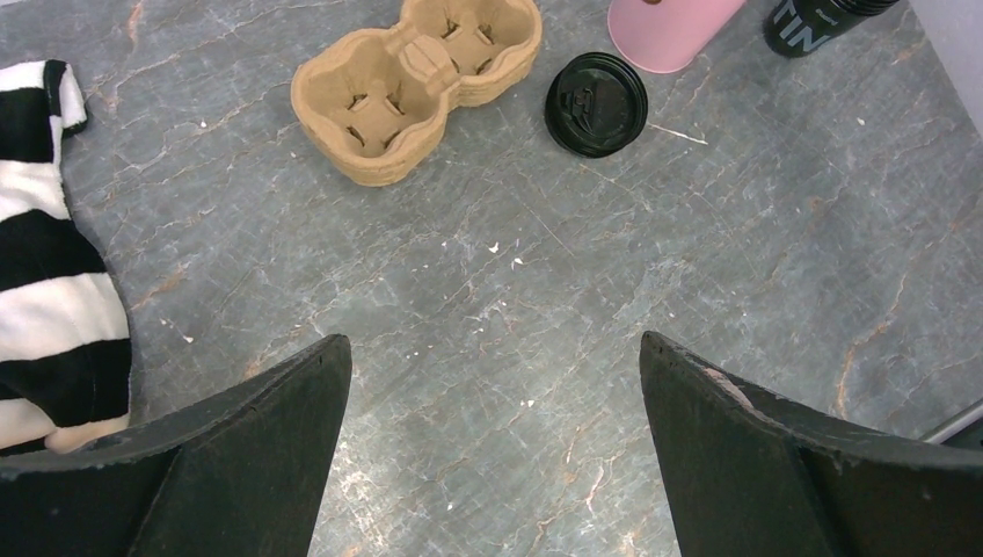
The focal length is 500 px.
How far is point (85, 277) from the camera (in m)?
0.38
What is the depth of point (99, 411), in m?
0.35
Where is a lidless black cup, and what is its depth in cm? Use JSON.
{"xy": [807, 22], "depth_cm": 50.4}
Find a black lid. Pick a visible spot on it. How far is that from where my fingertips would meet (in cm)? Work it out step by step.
Where the fingertips would meet: pixel (492, 342), depth ≈ 14.9 cm
Black lid: pixel (595, 98), depth ≈ 47.0 cm
Forward = object depth − fingertip depth = 47.0 − 14.9 = 32.1 cm
Right of the fingertips ≈ 9.2 cm
Down from the fingertips ≈ -19.0 cm
Total distance = √(forward² + right² + down²) = √(32.1² + 9.2² + (-19.0)²) = 38.4 cm
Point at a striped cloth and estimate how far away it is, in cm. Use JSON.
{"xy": [66, 353], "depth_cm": 35.0}
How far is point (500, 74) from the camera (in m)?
0.41
